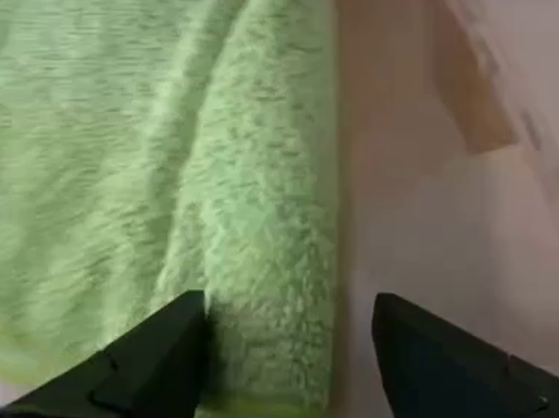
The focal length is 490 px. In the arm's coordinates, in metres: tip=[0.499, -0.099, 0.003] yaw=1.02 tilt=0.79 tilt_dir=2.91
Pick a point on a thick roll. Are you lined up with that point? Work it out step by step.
Thick roll: at (274, 244)
Spot straight below the gripper: (299, 316)
Error right in the image ≈ -0.001 m
Error up in the image ≈ 0.013 m
Image right, in the arm's axes = (cos(yaw), sin(yaw)) = (cos(1.02), sin(1.02)) = (0.523, 0.852)
Image up, in the arm's axes = (-sin(yaw), cos(yaw)) = (-0.852, 0.523)
Move = error right × image right + error up × image up = -0.001 × (0.523, 0.852) + 0.013 × (-0.852, 0.523) = (-0.012, 0.006) m
New position = tip + move = (0.499, -0.099) + (-0.012, 0.006) = (0.487, -0.093) m
Distance to move = √((-0.012)² + 0.006²) = 0.013 m
Lined up (within 0.02 m)? 0.013 < 0.02, so yes
